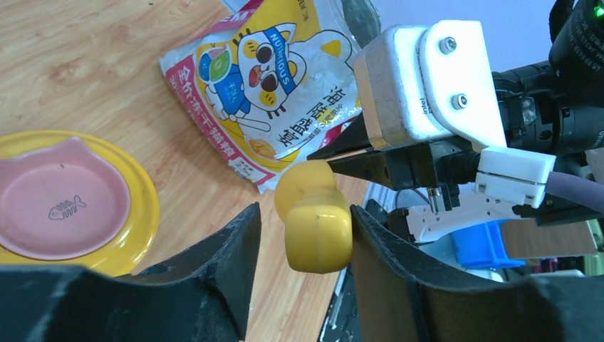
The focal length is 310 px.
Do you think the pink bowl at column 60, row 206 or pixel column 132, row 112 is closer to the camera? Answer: The pink bowl at column 60, row 206.
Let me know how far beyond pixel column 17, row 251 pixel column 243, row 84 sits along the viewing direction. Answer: Roughly 107 millimetres.
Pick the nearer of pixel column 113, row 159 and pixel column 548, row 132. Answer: Pixel column 548, row 132.
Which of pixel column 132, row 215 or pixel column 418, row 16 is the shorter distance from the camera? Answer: Pixel column 132, row 215.
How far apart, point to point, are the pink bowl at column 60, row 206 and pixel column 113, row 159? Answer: Roughly 77 millimetres.
